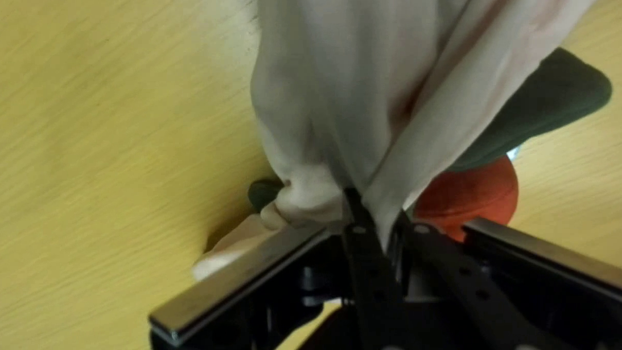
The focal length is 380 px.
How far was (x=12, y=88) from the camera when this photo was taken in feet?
0.707

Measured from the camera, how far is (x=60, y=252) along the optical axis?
296 millimetres

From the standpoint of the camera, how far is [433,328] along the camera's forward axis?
8.4 cm

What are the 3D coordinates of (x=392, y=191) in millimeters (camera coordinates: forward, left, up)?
(146, -31, -6)

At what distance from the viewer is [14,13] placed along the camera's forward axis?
19.2cm

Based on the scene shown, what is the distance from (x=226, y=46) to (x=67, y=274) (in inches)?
9.59

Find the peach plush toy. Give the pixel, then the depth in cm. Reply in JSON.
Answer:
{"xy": [474, 191], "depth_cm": 19.7}

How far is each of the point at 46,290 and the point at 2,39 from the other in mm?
221

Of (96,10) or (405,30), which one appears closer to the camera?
(405,30)

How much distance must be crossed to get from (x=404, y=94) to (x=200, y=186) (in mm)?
157

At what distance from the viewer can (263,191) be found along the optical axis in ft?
0.817

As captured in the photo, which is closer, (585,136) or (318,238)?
(318,238)

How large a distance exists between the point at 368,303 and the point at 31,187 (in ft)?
0.883

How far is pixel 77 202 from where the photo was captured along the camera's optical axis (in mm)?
266

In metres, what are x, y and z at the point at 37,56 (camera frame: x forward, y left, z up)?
(0.205, 0.149, 0.064)

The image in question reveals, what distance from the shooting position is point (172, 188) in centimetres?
25.9

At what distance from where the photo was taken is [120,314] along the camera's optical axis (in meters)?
0.345

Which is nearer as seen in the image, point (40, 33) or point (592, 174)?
point (40, 33)
